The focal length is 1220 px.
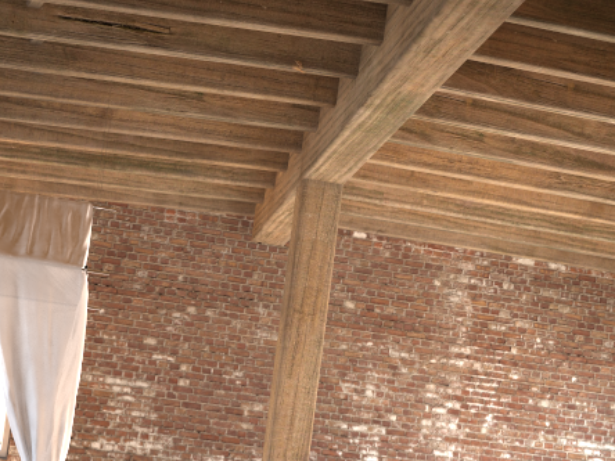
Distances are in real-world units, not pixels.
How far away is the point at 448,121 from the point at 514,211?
8.86ft

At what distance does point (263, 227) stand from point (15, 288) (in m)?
3.49

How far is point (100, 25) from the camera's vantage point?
7124 millimetres

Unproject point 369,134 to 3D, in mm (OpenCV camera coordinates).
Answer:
(370, -570, 7615)

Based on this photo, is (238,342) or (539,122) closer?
(539,122)

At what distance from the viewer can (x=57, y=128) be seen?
9.35 m

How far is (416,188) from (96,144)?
2502mm

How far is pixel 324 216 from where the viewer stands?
8.77m

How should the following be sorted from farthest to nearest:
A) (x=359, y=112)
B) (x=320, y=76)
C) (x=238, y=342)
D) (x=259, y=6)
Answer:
(x=238, y=342), (x=320, y=76), (x=359, y=112), (x=259, y=6)

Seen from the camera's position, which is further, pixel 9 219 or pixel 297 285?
pixel 297 285

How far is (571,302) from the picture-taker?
11827 millimetres

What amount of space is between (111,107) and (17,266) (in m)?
1.43

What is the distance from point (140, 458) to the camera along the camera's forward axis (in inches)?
424

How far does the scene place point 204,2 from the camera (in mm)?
6651

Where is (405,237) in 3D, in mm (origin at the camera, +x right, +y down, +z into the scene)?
(910, 71, 11566)

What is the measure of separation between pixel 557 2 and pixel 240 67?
87.8 inches

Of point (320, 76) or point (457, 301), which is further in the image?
point (457, 301)

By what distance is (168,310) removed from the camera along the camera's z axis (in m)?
11.1

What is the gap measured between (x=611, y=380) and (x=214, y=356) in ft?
12.7

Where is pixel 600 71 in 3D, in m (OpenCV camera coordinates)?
(1.62, -0.87, 7.02)

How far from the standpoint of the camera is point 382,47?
6783 mm

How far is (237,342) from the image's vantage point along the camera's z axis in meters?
11.1

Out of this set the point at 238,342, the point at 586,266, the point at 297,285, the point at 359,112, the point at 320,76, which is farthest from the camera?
the point at 586,266
